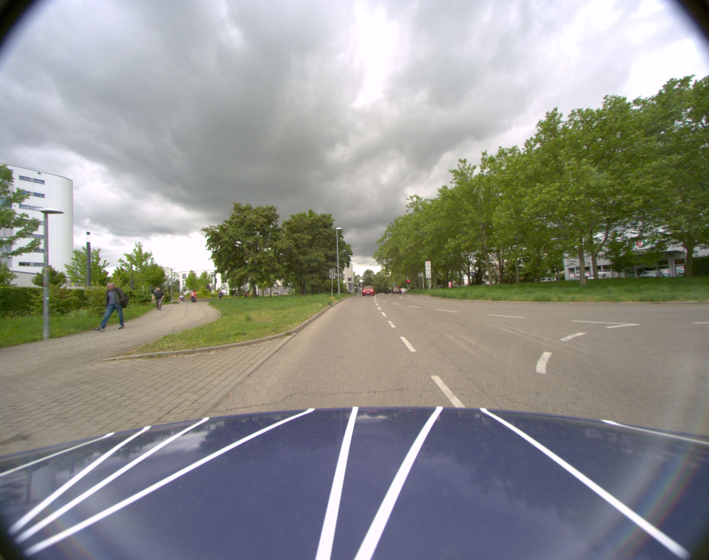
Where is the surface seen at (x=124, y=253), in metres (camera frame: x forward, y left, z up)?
(26.01, 24.21, 3.06)

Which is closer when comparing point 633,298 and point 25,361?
point 25,361

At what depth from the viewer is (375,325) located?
9486 millimetres

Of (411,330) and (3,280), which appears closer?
(411,330)

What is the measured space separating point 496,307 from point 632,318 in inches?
222

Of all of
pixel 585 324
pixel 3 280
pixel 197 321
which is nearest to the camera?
pixel 585 324

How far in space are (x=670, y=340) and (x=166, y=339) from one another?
13460mm

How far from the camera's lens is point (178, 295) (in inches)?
1383

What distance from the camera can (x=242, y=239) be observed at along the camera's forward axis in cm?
2207

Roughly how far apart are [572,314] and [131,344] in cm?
1654

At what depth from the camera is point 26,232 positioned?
8.41 m

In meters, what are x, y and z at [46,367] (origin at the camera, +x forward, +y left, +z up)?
(5.32, 6.61, -1.82)

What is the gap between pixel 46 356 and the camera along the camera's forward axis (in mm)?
6075

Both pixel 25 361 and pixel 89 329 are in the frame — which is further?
pixel 89 329

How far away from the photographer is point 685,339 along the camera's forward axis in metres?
6.42

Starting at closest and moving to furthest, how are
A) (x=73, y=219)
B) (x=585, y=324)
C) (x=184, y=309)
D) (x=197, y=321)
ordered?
(x=585, y=324), (x=197, y=321), (x=184, y=309), (x=73, y=219)

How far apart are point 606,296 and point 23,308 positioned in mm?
33060

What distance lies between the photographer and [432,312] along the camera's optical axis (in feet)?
43.9

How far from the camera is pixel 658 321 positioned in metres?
8.84

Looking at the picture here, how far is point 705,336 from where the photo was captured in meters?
6.69

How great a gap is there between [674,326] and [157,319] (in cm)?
2107

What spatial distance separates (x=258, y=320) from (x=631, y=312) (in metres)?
16.4

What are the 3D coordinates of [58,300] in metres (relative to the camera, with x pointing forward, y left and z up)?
(11.94, 14.26, -0.85)
